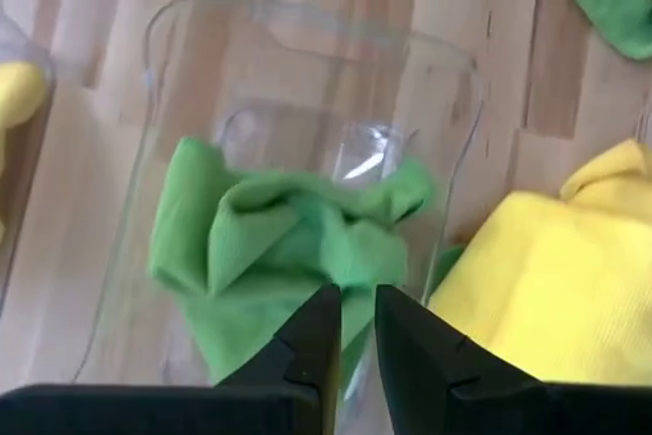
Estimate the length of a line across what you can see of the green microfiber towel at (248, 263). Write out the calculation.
Actual size ≈ 13.9 cm
Edges: (150, 254), (405, 279)
Size in pixels = √((405 - 150)² + (279 - 254)²) = 256 px
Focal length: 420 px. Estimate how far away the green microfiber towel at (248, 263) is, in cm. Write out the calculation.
Distance from the camera = focal length · actual size / size in pixels = 420 · 13.9 / 256 = 22.8 cm
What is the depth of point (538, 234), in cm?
25.2
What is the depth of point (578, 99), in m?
0.300
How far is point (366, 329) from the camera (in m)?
0.258
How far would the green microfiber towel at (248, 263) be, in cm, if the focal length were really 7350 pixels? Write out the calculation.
Distance from the camera = focal length · actual size / size in pixels = 7350 · 13.9 / 256 = 399.1 cm
